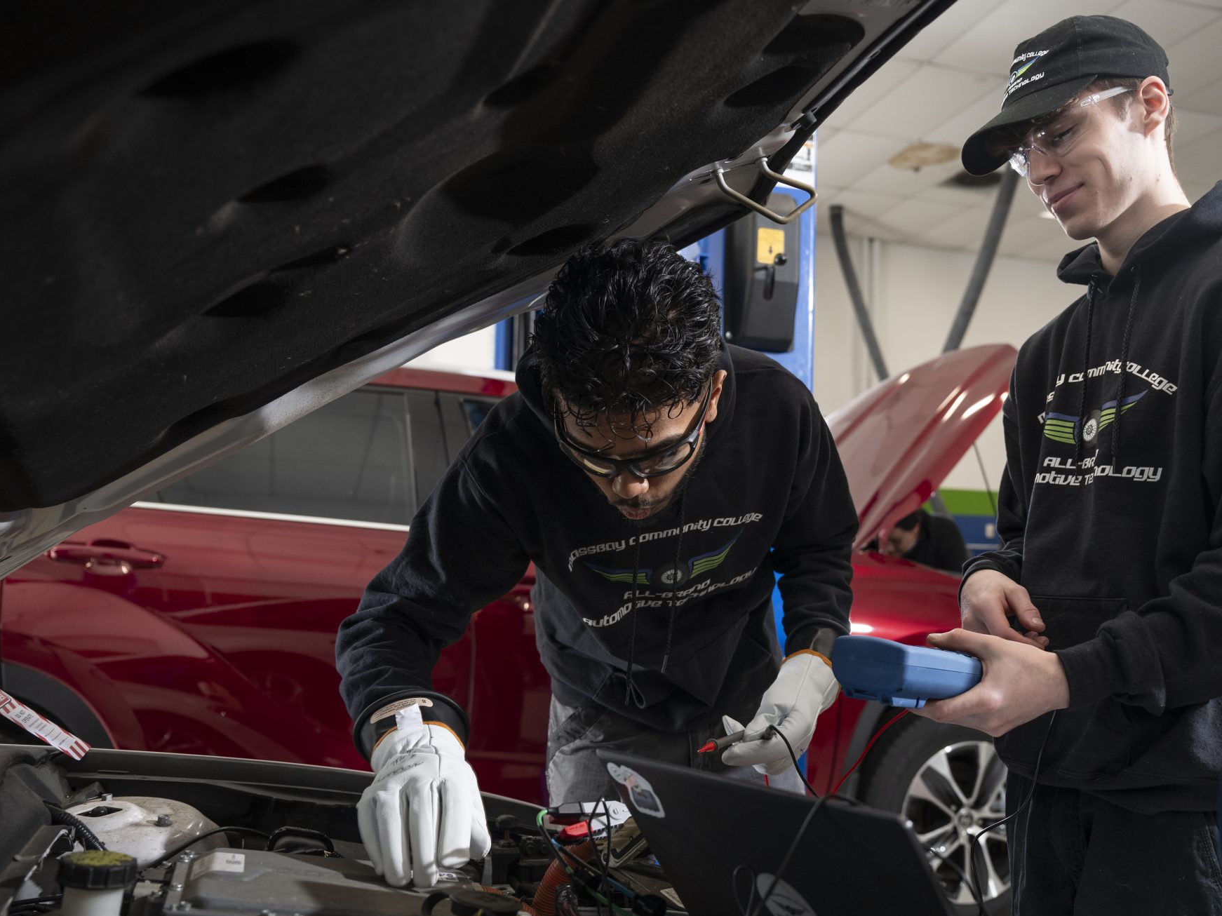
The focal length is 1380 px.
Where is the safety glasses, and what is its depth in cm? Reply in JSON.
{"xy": [640, 462], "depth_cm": 150.3}
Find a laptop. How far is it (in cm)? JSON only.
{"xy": [823, 893], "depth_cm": 96.8}
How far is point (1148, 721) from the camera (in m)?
1.34
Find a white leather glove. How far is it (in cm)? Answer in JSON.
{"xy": [421, 805], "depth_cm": 134.3}
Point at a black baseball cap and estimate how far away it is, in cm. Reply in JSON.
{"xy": [1062, 78], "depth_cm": 144.2}
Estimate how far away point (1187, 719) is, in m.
1.31
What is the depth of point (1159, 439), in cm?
138.5
